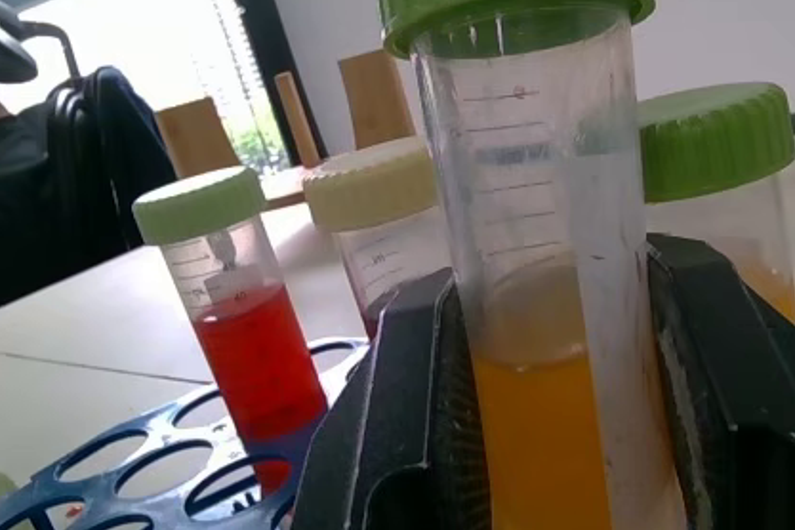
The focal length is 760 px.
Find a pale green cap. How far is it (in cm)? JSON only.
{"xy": [203, 204], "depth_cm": 19.9}
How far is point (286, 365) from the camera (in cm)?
22.3
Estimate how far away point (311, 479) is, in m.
0.066
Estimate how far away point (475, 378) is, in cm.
9.2
